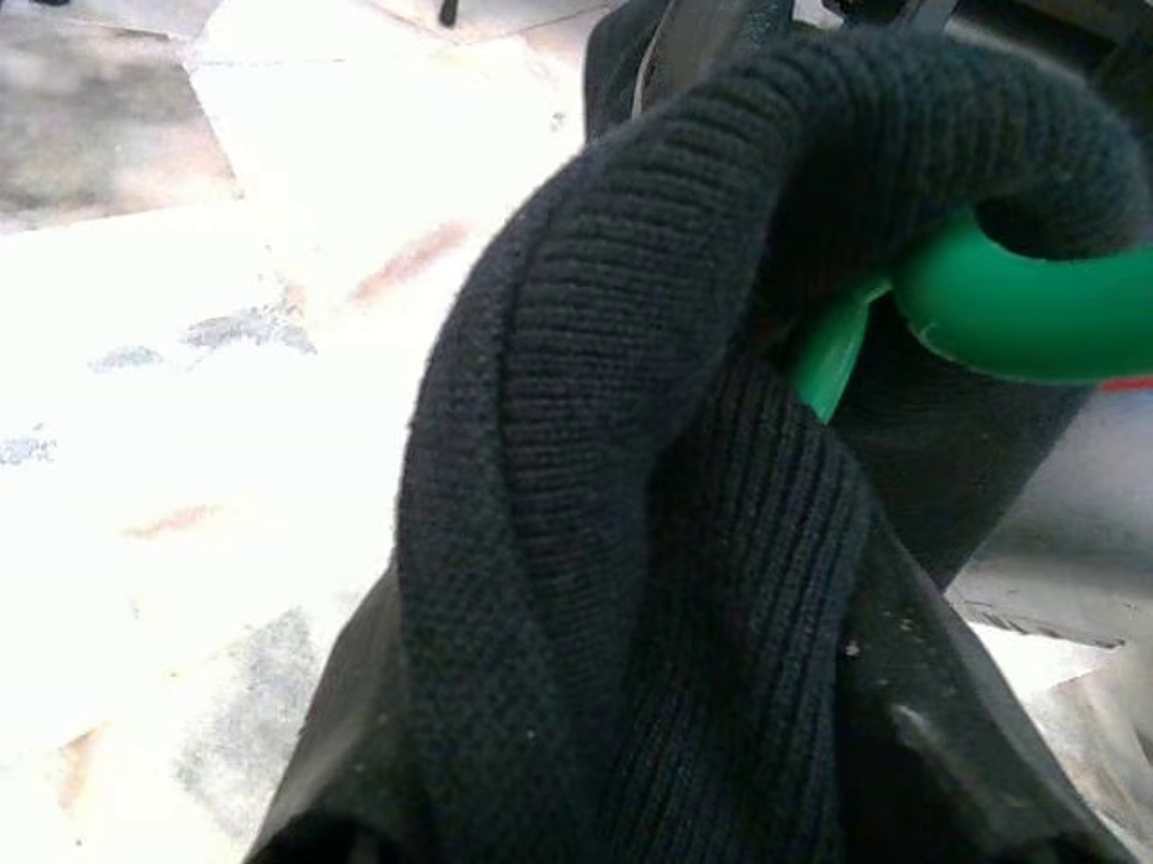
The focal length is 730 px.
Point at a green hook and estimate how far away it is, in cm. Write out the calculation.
Pixel: (1002, 314)
Edge pixels: (957, 218), (978, 371)
Apparent size = √((978 − 957)² + (371 − 218)²) = 154 px
Physical size ≈ 1.3 cm
Depth = focal length × physical size ÷ apparent size = 730 × 1.3 ÷ 154 = 6.2 cm
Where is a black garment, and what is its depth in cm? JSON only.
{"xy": [662, 639], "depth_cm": 6.7}
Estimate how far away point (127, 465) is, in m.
0.744
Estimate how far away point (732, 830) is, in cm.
6.2
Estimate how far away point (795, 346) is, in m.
0.076
